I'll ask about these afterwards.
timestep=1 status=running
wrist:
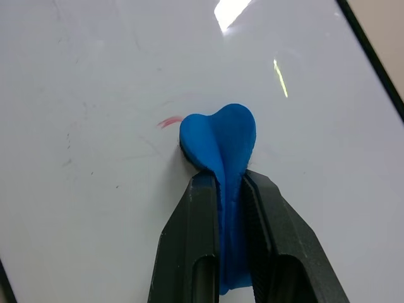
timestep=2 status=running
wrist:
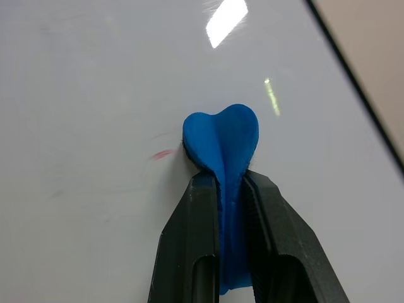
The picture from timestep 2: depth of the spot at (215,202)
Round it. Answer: 7cm
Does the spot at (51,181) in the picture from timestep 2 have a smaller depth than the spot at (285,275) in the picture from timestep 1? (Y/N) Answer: N
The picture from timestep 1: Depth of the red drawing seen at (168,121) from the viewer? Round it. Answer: 12cm
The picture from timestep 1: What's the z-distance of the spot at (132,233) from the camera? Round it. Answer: 11cm
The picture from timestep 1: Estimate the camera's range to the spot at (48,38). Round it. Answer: 13cm
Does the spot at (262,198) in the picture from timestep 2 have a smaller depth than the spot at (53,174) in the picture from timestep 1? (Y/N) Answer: Y
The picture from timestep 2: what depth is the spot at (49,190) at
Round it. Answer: 11cm
